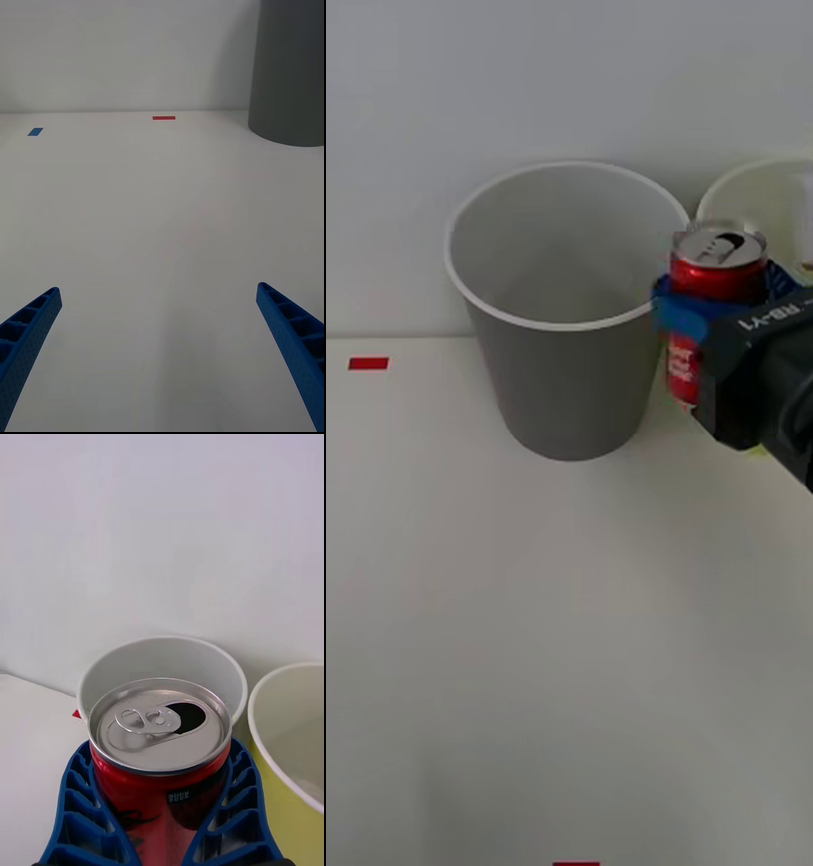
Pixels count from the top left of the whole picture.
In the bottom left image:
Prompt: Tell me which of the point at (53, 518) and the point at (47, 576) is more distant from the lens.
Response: The point at (47, 576) is the more distant one.

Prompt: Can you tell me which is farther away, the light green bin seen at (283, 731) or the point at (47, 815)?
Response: I think the point at (47, 815).

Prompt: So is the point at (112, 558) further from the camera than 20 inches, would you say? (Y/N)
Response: N

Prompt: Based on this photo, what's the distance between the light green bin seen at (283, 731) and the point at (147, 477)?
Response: About 14.6 inches apart.

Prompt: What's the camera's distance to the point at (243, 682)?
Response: The camera is 12.3 inches from the point at (243, 682).

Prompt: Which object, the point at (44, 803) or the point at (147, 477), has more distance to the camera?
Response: The point at (44, 803) is deeper.

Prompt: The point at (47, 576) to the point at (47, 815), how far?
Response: 15.5 inches or so.

